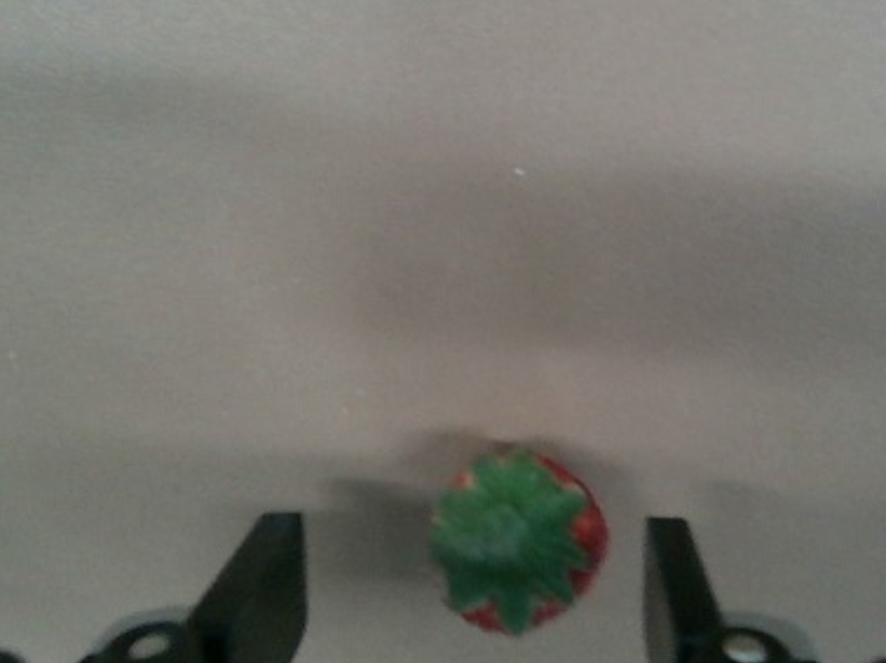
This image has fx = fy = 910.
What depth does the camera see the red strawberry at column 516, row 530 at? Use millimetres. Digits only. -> 159
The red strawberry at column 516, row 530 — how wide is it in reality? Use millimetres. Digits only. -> 32
